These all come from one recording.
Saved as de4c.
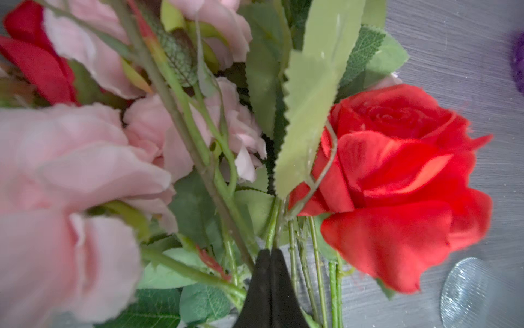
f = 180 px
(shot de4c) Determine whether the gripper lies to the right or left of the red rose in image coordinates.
left
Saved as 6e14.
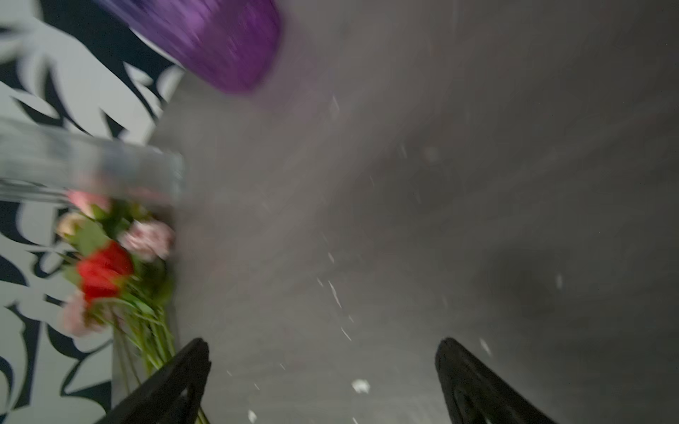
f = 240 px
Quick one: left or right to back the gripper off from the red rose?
right
